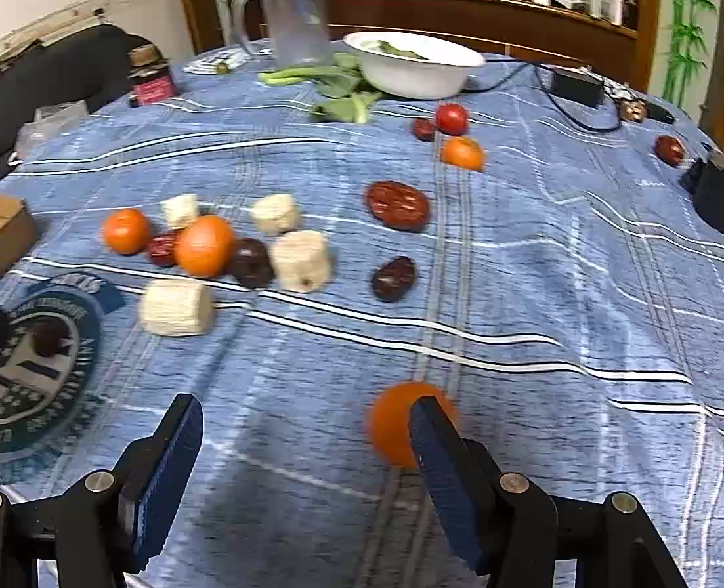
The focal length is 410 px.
farther of pixel (436, 266) and pixel (149, 201) - pixel (149, 201)
pixel (284, 199) depth (from camera) - 24.4 cm
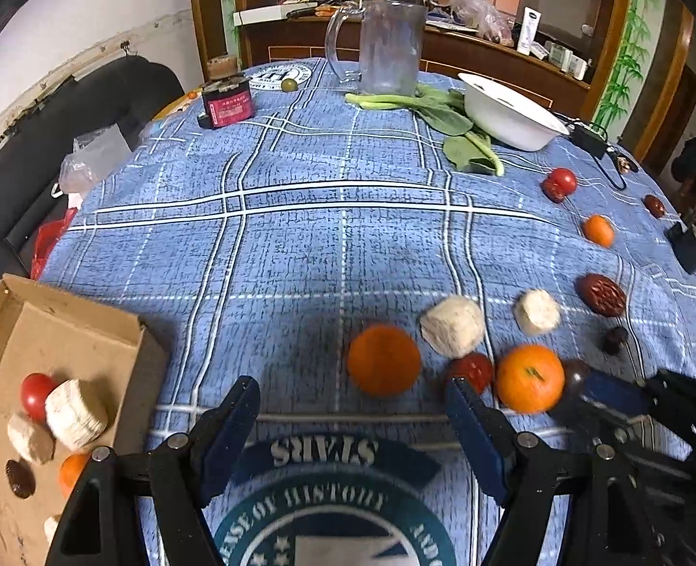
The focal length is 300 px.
farther of pixel (412, 79) and pixel (258, 178) - pixel (412, 79)
pixel (395, 271) depth (from camera) - 17.8 cm
